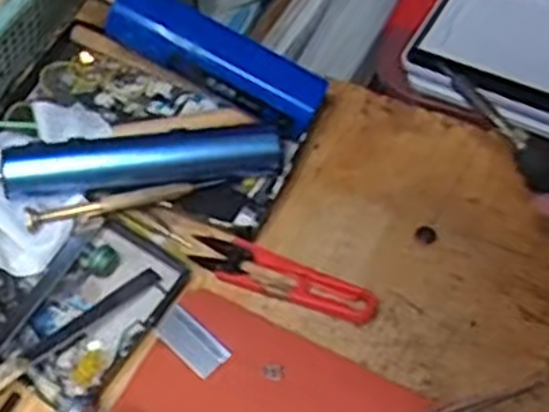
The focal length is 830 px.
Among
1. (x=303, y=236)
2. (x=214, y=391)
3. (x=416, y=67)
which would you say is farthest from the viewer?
(x=416, y=67)

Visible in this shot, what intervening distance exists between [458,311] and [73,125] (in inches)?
9.29

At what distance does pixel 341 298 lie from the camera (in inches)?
17.02

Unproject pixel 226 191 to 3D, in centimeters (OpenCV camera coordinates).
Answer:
(-2.8, -0.8, 47.0)

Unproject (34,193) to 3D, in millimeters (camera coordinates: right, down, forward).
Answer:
(-131, -7, 440)

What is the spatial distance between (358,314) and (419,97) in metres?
0.172

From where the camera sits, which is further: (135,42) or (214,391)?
(135,42)

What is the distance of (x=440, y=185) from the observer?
46.8 centimetres

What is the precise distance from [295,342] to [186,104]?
0.545 feet

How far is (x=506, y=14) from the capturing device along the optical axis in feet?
1.749

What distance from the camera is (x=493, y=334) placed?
16.75 inches

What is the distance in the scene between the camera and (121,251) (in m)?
0.446

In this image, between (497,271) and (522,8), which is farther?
(522,8)

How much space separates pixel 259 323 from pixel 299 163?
0.102 metres

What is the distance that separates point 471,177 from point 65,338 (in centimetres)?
23.4

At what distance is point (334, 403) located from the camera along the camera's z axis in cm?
40.6

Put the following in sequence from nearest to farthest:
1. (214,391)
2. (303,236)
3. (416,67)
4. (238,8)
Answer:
(214,391)
(303,236)
(416,67)
(238,8)

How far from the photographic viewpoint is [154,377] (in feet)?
1.349

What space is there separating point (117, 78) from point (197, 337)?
0.603 feet

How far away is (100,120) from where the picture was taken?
48.9 cm

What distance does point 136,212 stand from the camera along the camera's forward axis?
1.502 ft

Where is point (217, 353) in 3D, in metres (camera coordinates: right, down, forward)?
(-0.029, 0.073, 0.415)

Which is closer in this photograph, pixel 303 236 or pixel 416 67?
pixel 303 236
